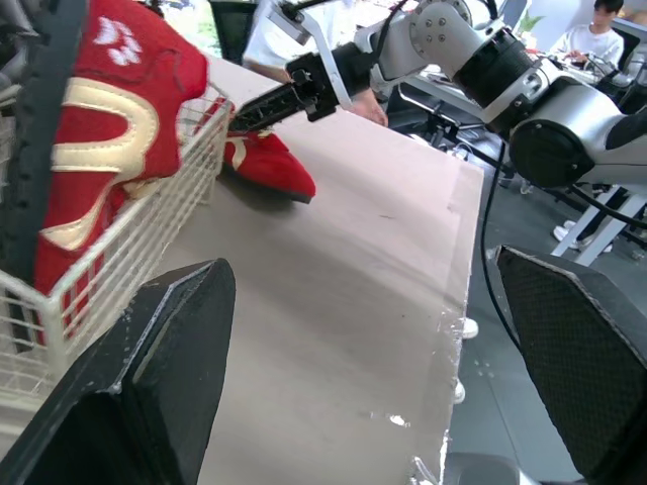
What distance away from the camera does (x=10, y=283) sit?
148 millimetres

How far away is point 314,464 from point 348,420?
1.34 inches

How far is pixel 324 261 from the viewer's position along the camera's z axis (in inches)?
13.91

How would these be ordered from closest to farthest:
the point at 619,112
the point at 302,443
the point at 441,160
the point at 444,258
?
1. the point at 302,443
2. the point at 619,112
3. the point at 444,258
4. the point at 441,160

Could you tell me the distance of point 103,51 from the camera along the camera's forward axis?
0.517 ft

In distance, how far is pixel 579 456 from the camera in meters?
0.069

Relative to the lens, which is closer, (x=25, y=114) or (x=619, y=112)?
(x=25, y=114)

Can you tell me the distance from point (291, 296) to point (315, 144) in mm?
294

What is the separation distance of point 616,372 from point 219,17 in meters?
1.025

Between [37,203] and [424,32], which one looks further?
[424,32]

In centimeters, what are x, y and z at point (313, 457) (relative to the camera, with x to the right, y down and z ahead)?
(-0.8, 11.7, 21.4)

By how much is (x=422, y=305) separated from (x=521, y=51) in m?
0.219

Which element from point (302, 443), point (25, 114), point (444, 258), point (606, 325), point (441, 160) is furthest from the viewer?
point (441, 160)

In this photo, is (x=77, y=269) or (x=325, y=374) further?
(x=325, y=374)

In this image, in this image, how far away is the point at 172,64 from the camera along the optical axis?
0.186 meters

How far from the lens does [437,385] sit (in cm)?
27.8

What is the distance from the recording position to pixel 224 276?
0.092 m

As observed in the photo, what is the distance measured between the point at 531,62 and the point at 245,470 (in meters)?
0.344

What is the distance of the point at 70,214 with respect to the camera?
0.540ft

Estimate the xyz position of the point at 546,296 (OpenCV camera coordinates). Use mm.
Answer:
(43, 11, 79)

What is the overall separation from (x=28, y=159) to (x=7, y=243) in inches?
1.34

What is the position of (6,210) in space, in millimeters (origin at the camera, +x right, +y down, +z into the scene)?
(-125, -12, 151)

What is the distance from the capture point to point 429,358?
0.297m
